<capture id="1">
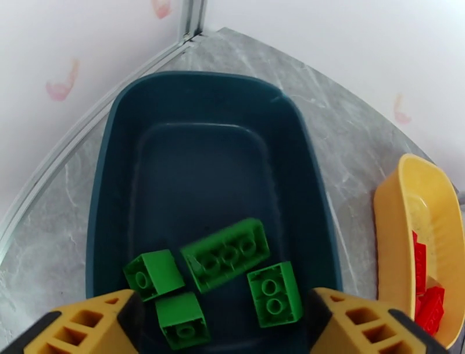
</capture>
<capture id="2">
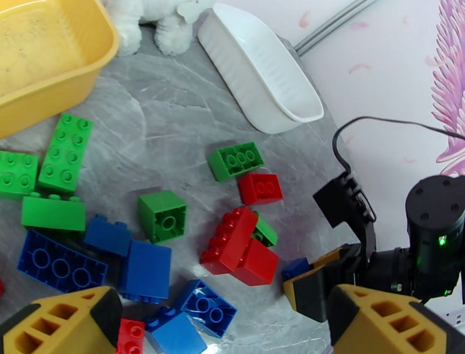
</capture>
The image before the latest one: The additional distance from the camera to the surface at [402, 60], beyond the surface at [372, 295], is 0.052 metres.
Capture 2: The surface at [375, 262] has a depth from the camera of 0.194 metres.
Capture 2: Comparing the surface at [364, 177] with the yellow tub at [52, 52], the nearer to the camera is the yellow tub at [52, 52].
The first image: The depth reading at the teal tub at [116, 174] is 0.177 metres.
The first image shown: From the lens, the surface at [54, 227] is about 0.182 metres away.
